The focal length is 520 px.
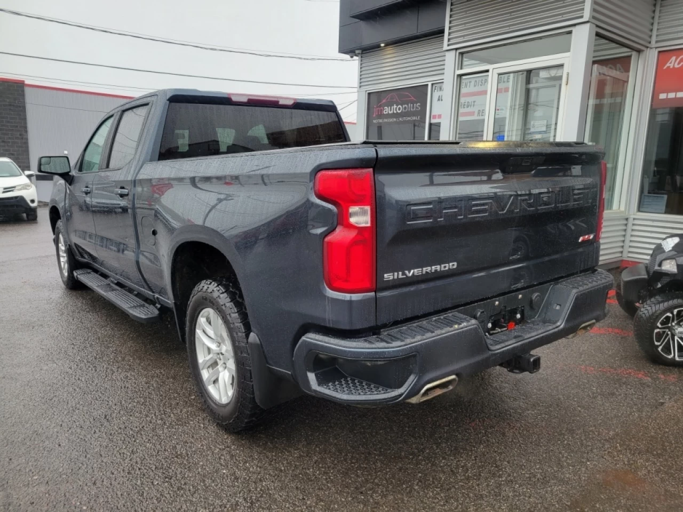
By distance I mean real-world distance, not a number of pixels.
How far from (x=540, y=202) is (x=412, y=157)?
0.92 metres

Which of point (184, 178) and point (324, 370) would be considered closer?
point (324, 370)

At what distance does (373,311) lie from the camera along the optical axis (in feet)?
6.99

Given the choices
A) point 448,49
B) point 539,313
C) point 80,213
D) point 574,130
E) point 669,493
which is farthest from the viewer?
point 448,49

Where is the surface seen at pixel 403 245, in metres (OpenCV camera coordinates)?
(0.26, -0.05, 2.18)

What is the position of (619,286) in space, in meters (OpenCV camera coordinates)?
(2.44, 0.27, 4.57)

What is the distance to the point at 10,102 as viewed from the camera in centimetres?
2034

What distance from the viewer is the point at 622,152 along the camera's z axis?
276 inches

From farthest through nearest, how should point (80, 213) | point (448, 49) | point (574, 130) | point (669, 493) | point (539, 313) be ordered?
1. point (448, 49)
2. point (574, 130)
3. point (80, 213)
4. point (539, 313)
5. point (669, 493)

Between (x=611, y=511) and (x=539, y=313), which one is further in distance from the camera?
(x=539, y=313)

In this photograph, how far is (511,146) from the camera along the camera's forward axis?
263cm

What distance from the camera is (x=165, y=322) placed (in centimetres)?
500

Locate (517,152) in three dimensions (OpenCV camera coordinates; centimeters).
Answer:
(86, -51, 254)

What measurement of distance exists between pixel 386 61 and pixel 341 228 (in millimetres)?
9280

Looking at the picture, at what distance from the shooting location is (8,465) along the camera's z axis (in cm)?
264

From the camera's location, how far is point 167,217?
3178 mm

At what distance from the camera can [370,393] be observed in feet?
7.01

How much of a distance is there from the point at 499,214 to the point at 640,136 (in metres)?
5.52

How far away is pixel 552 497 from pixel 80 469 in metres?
2.28

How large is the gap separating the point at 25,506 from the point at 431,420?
210 cm

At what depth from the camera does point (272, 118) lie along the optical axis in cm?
412

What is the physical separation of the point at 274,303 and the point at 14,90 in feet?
75.2
